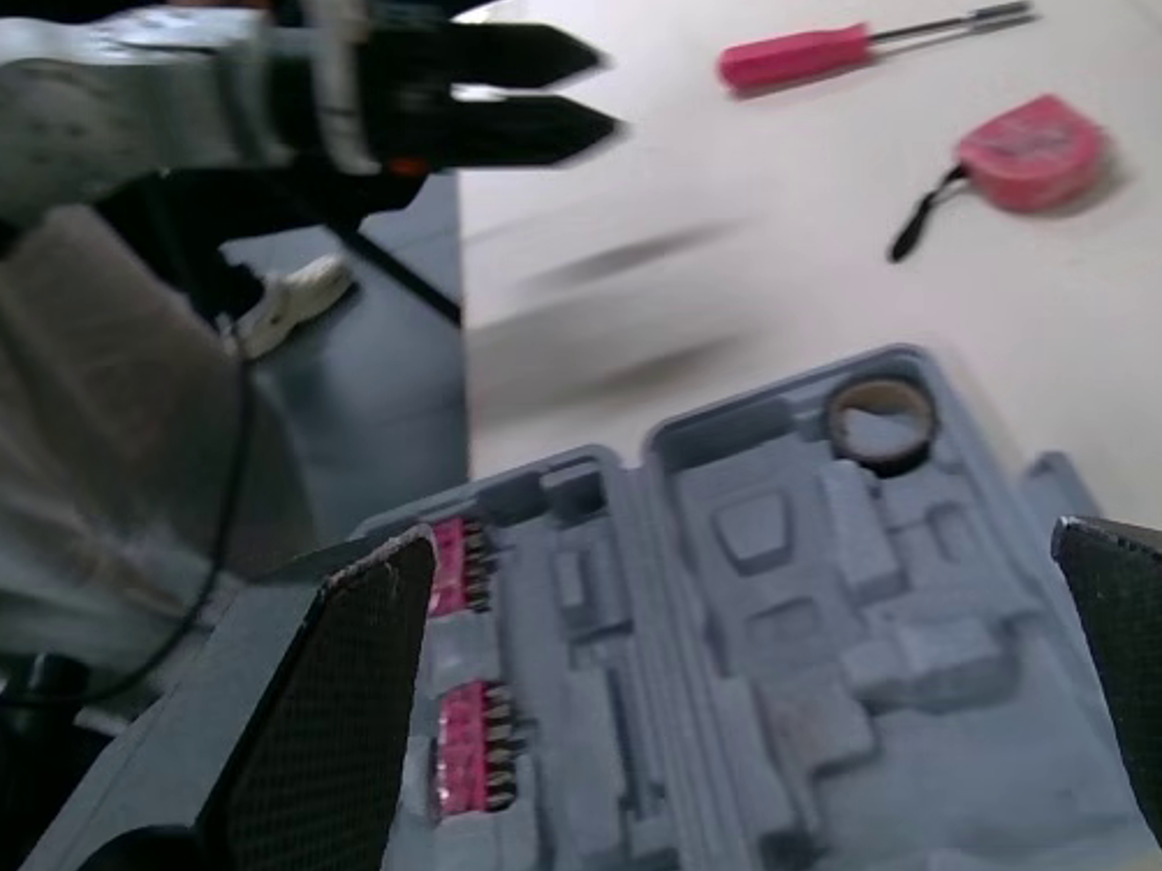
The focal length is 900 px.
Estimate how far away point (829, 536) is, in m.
0.33
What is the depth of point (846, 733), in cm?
28.3
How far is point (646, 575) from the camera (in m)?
0.33
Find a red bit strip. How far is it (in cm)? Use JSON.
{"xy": [475, 719], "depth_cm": 31.0}
